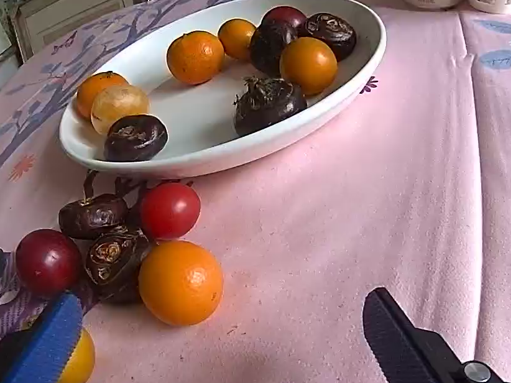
From the camera's view, the space between the orange at column 181, row 280 and the red fruit at column 46, row 257 lies on which side of the red fruit at column 46, row 257, right or left?
right

Does moving the red tomato at column 171, row 209 to the image centre require increasing its x-coordinate?
yes

After mirroring the image left-to-right, would the red tomato at column 171, row 209 sit to the right or left of the red fruit at column 46, row 257?
left

